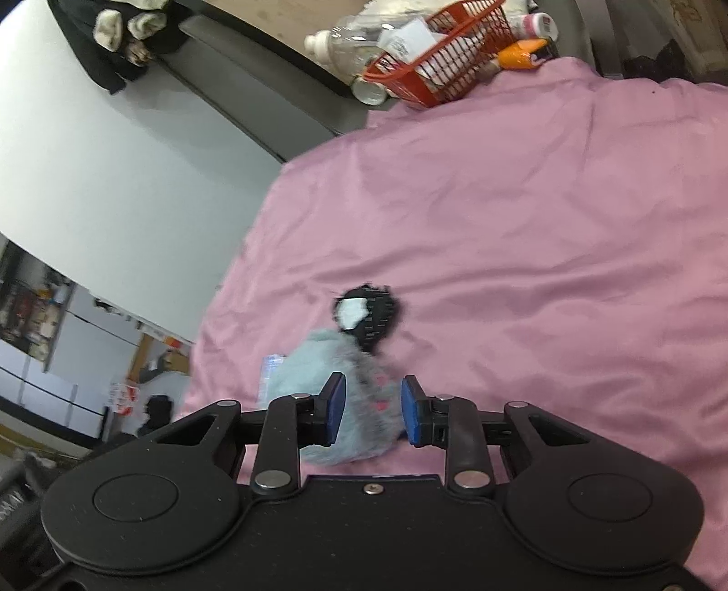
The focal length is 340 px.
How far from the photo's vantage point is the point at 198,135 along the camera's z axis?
1.144 metres

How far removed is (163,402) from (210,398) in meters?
1.431

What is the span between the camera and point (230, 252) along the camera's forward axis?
1.346 metres

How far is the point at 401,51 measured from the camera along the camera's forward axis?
35.6 cm

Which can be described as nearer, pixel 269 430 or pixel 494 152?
pixel 269 430

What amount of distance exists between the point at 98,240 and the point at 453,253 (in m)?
1.281

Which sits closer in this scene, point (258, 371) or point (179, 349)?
point (258, 371)

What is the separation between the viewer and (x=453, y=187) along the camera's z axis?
26.0cm

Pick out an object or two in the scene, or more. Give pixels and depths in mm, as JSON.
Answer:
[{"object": "sock", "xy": [314, 359], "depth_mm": 189}, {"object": "red basket", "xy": [437, 68], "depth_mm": 312}]

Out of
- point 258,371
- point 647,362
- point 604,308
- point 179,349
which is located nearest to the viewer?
point 647,362

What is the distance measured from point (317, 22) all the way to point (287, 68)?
14.1cm

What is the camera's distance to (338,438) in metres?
0.169

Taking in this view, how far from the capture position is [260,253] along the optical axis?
0.426 meters

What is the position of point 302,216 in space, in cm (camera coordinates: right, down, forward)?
(-8.6, -10.1, 39.4)

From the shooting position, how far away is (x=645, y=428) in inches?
3.90

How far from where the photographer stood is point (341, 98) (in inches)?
20.87

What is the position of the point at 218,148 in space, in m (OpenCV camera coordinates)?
(-0.656, -0.640, 1.220)

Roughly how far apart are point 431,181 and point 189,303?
1.253 metres
